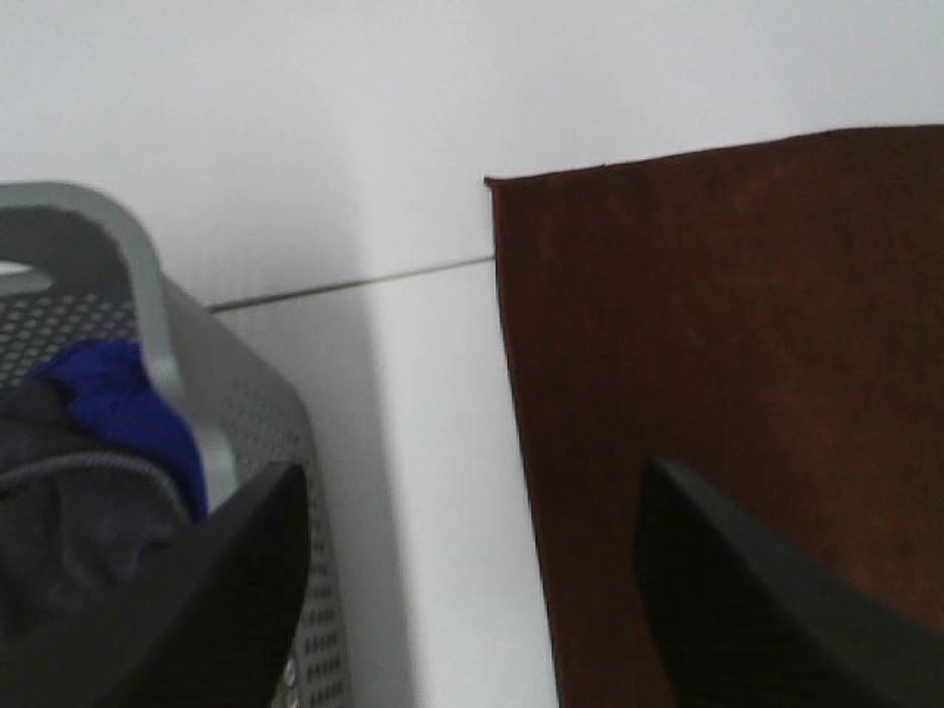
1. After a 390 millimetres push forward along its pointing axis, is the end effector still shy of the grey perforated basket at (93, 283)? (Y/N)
N
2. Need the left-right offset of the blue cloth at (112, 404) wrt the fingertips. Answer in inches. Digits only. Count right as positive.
-6.7
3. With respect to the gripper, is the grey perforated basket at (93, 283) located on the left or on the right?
left
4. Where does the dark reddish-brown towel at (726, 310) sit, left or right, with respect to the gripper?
right
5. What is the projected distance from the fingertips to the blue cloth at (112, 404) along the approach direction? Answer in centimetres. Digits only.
21.8
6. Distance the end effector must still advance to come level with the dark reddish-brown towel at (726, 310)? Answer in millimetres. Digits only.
275
